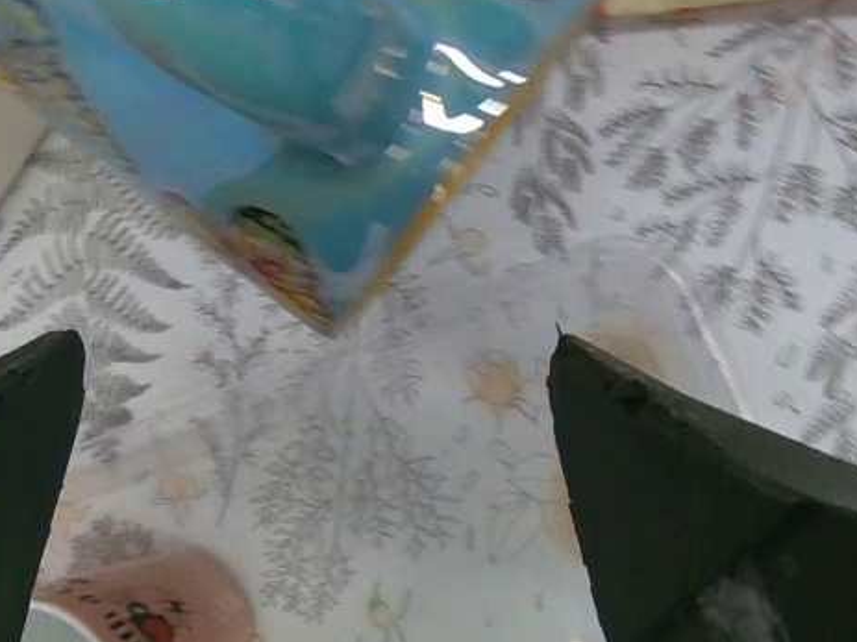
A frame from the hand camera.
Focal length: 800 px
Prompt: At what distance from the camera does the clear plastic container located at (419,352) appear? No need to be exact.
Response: Roughly 28 centimetres.

